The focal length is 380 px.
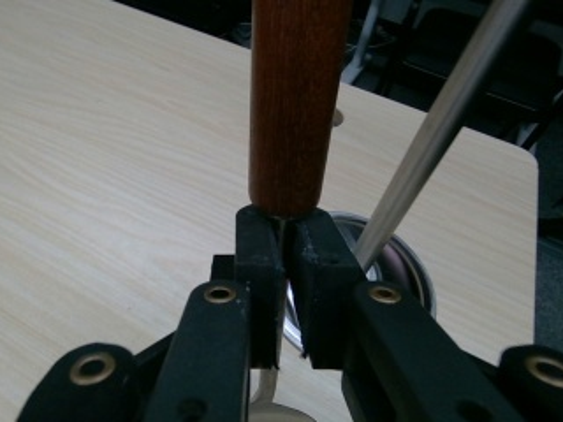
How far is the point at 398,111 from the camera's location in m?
0.52

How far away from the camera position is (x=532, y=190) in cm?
45.7

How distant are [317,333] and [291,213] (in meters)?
0.03

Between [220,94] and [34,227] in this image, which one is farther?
[220,94]

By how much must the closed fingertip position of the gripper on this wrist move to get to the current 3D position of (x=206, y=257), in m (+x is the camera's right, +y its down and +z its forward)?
(-0.063, 0.032, 0.214)

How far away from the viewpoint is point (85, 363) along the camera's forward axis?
5.6 centimetres

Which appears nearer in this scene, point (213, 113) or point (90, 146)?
point (90, 146)

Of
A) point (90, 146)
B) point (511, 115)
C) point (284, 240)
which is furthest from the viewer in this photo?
point (511, 115)

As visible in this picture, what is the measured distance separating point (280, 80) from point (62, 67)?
1.662ft

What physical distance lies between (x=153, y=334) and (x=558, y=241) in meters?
1.46

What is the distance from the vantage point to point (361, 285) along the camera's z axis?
0.256ft

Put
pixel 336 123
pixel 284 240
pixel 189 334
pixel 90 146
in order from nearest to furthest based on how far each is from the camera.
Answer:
pixel 189 334, pixel 284 240, pixel 90 146, pixel 336 123

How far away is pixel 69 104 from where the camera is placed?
1.392 ft

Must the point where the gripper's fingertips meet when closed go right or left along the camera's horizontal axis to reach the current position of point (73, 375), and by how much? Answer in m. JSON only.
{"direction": "left", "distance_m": 0.029}

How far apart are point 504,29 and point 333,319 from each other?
0.477ft

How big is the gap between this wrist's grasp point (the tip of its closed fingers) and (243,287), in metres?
0.04

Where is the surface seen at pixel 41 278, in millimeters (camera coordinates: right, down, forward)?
(-192, 54, 287)

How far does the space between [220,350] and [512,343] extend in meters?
0.34

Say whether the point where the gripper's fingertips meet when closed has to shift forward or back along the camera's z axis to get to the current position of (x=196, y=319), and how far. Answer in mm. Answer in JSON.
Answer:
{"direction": "back", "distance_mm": 48}

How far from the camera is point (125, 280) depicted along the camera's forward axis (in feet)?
0.98

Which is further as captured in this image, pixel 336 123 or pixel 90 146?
pixel 336 123

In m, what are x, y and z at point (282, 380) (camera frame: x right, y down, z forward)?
(0.000, 0.120, 0.271)

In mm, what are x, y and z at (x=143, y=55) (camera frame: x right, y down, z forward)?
(-192, -216, 512)

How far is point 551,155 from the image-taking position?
1646 millimetres

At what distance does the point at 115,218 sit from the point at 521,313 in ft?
1.20

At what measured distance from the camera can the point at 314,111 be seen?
8.2 cm

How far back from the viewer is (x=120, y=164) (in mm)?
379
